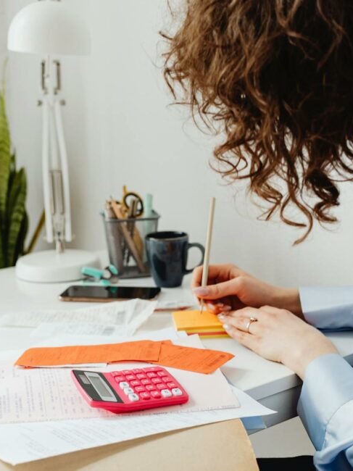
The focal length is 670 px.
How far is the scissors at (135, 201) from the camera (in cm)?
143.6
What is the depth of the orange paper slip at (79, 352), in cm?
93.1
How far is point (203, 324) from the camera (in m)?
1.070
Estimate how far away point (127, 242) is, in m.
1.415
